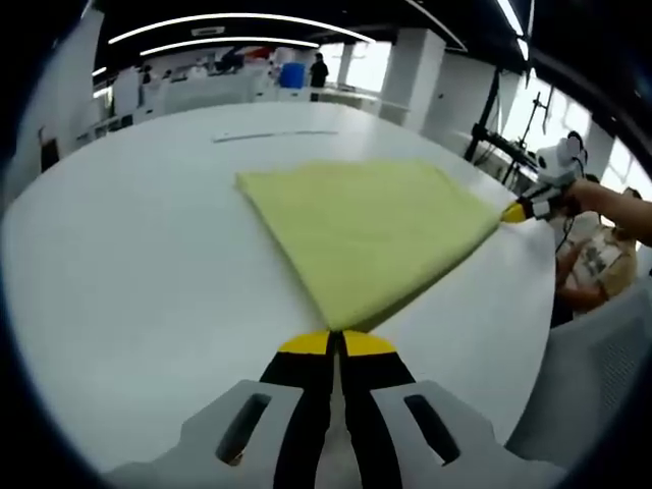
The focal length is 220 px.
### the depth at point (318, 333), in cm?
10.3 cm

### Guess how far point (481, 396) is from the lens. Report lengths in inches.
3.7 in

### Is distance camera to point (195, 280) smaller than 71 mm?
No

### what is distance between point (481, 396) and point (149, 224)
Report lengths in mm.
319 mm

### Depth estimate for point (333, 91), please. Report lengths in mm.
2599 mm

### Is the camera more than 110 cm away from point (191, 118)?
No

